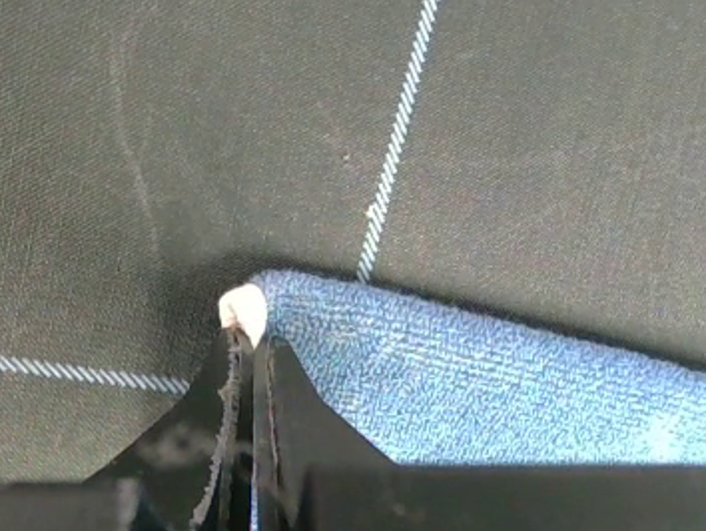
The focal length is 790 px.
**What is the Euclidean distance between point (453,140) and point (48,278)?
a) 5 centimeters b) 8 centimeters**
b)

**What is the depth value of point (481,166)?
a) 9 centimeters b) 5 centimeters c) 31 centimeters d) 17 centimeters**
d)

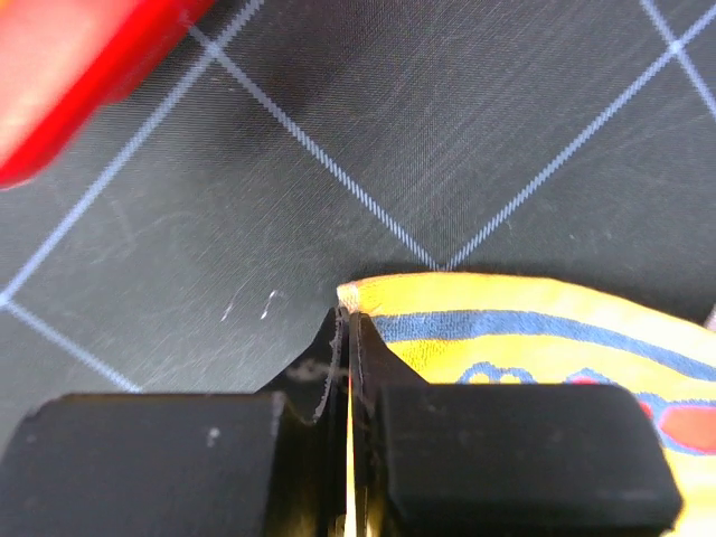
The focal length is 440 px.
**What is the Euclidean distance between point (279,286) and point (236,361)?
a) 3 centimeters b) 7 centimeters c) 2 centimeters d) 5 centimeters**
a)

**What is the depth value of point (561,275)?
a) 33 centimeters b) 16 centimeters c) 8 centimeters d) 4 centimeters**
b)

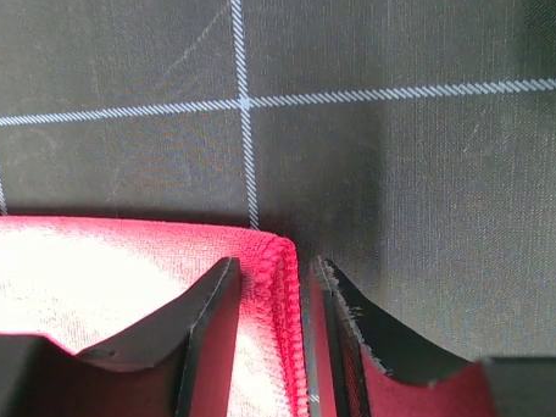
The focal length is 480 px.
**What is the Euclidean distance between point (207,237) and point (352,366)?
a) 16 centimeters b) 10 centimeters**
b)

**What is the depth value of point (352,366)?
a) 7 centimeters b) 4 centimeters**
a)

